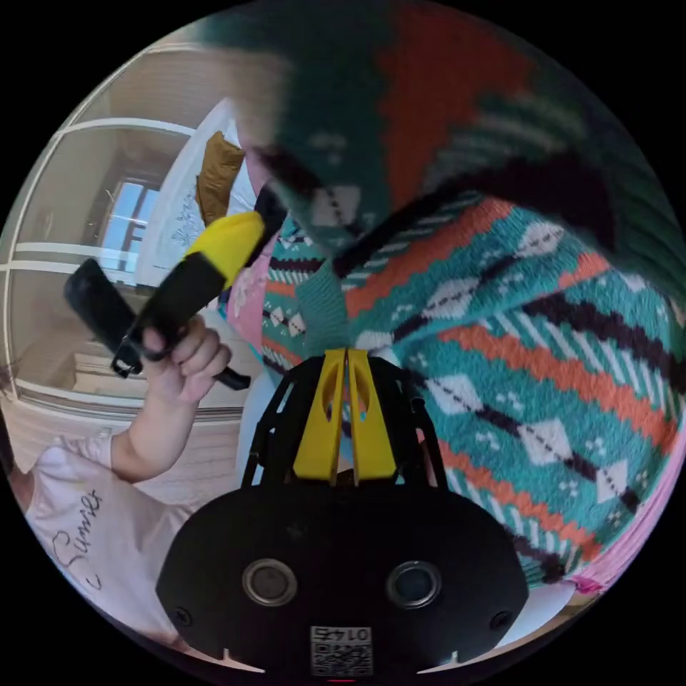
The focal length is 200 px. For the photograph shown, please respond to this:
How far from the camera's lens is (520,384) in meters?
0.11

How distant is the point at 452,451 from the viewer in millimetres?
136

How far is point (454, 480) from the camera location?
0.13m
